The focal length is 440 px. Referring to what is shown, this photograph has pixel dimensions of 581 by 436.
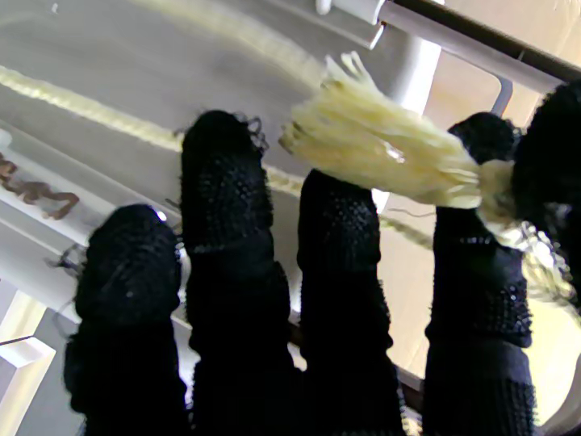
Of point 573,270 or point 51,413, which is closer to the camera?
point 573,270

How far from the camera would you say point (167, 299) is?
9.5 centimetres

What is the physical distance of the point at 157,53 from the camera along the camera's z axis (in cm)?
15.5

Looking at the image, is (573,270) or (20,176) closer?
(573,270)

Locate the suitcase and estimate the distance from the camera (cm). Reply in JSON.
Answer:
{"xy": [122, 30], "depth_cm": 15.6}

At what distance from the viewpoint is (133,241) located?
0.091 meters

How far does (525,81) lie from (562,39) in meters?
0.260

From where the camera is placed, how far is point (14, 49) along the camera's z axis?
6.30 inches

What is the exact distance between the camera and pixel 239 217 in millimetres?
92

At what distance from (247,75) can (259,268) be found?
0.083m

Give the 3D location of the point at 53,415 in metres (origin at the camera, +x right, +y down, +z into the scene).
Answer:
(-0.230, 0.192, 0.445)

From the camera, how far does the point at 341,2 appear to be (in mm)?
144

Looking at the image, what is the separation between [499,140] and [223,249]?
0.061 m

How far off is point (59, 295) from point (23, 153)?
0.166 ft

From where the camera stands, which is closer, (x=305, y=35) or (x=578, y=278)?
(x=578, y=278)

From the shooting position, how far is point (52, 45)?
0.521ft

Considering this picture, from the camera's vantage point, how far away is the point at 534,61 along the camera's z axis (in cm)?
13.5

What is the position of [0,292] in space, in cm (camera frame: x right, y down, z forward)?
(-29.1, 7.5, 45.9)
